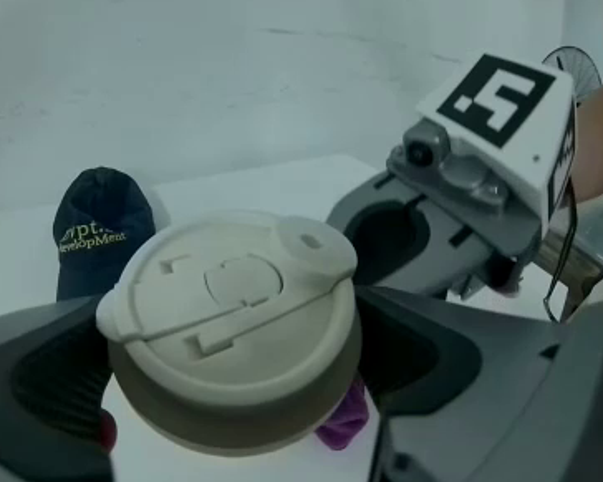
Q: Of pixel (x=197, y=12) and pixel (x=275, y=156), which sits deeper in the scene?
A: Pixel (x=275, y=156) is the more distant one.
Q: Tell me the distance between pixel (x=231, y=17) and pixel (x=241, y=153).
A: About 306 millimeters, straight-line.
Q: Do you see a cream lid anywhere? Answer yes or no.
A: Yes.
